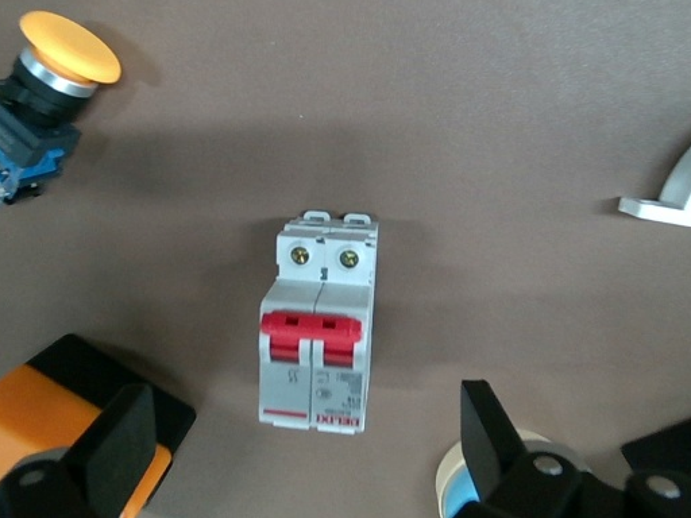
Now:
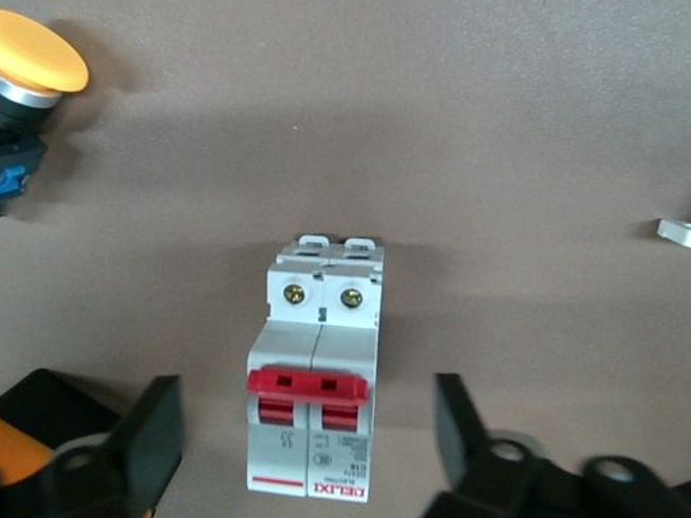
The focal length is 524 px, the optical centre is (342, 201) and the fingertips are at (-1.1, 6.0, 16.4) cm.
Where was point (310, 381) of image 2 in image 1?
[314, 322]
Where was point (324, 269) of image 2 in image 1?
[326, 235]
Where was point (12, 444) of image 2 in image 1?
[50, 392]
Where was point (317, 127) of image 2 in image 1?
[320, 116]
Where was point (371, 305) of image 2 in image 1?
[366, 265]
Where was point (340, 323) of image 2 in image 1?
[339, 281]
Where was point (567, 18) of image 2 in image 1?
[537, 21]
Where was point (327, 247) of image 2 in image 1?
[328, 221]
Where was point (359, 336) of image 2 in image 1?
[355, 291]
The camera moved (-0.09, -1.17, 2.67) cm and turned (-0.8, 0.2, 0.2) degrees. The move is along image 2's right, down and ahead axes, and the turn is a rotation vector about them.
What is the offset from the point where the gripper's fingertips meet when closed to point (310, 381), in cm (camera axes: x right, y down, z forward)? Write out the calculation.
Match in image 1: (314, 322)
Lens distortion: small
With the camera's turn undone = (314, 322) rotated by (0.8, -0.2, -0.2) degrees = (313, 314)
Shift in y = 314 - 381 = -67 px
Pixels from centre = 314 - 201 = 113 px
Depth = (focal length * move down - pixels from centre * move ahead) / shift = (524 * (-1.17) - 113 * 2.67) / (-67) = (-613.08 - 301.71) / (-67) = -914.79 / (-67) = 13.7 cm
Right of the camera = (x - centre x) * depth / focal length = (310 - 342) * 13.7 / 524 = -0.8 cm
Down from the camera = (y - centre y) * depth / focal length = (381 - 201) * 13.7 / 524 = 4.7 cm
Offset = (right, down, depth) - fingertips = (-0.8, 4.7, 13.7) - (-1.1, 6.0, 16.4) = (0.3, -1.3, -2.7) cm
Would closing now pinch that exact spot? maybe
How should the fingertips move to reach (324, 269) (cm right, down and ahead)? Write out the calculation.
Match in image 1: (326, 235)
Lens distortion: small
With the camera's turn undone = (326, 235) rotated by (0.8, -0.2, -0.2) degrees = (324, 228)
Shift in y = 228 - 269 = -41 px
Pixels from centre = 228 - 201 = 27 px
Depth = (focal length * move down - pixels from centre * move ahead) / shift = (524 * (-1.17) - 27 * 2.67) / (-41) = (-613.08 - 72.09) / (-41) = -685.17 / (-41) = 16.7 cm
Right of the camera = (x - centre x) * depth / focal length = (324 - 342) * 16.7 / 524 = -0.6 cm
Down from the camera = (y - centre y) * depth / focal length = (269 - 201) * 16.7 / 524 = 2.2 cm
Offset = (right, down, depth) - fingertips = (-0.6, 2.2, 16.7) - (-1.1, 6.0, 16.4) = (0.5, -3.8, 0.3) cm
Would closing now pinch that exact spot? no
